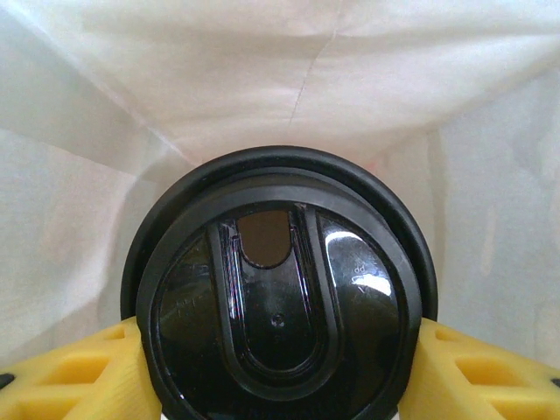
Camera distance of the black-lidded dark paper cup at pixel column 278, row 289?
82 millimetres
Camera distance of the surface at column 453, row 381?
65 millimetres
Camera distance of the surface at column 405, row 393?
86 millimetres
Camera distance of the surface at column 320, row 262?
79 millimetres
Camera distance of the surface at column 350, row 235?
80 millimetres
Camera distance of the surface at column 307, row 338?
81 millimetres
